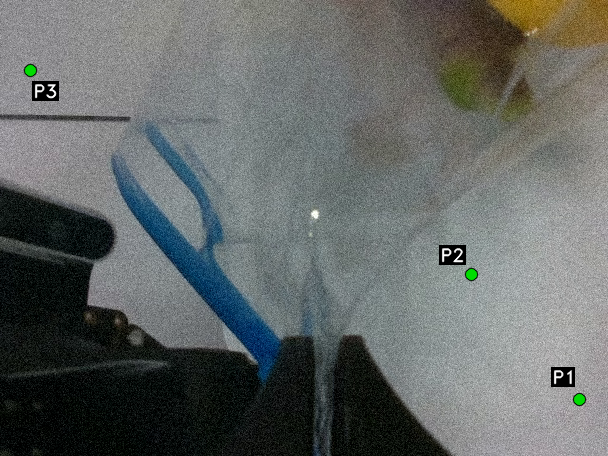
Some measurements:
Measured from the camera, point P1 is 156 millimetres away.
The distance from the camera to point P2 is 201 millimetres.
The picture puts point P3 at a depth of 363 millimetres.
